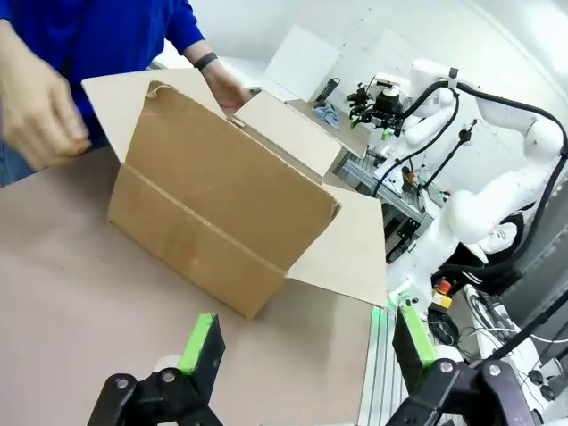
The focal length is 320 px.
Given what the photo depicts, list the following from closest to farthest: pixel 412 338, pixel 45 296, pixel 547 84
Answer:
pixel 412 338 → pixel 45 296 → pixel 547 84

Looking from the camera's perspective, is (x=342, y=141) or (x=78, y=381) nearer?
(x=78, y=381)

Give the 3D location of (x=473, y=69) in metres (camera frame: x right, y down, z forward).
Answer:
(1.848, -1.410, 2.580)

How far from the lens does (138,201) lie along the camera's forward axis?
0.382 meters

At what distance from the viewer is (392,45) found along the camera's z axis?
9.020ft

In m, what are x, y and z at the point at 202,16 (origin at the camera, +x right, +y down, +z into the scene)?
(-0.539, -1.302, 1.835)

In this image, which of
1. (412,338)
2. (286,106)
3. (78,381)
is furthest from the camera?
(286,106)

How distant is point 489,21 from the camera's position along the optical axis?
2.277m

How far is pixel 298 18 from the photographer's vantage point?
285.2cm

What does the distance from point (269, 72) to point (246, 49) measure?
71.7 cm

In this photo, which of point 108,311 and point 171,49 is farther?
point 171,49

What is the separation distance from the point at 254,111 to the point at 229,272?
41.8cm

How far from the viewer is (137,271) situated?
38.5 centimetres

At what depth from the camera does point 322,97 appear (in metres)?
2.460

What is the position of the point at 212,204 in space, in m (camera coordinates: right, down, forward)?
(-0.080, -0.009, 0.354)

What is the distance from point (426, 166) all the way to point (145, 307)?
2891mm

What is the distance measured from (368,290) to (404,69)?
9.977 feet

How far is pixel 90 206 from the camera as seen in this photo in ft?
1.356

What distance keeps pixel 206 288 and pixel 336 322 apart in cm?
23.4

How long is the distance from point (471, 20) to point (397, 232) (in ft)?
7.488

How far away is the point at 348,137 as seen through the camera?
2046 millimetres

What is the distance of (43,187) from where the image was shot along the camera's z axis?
37.9cm
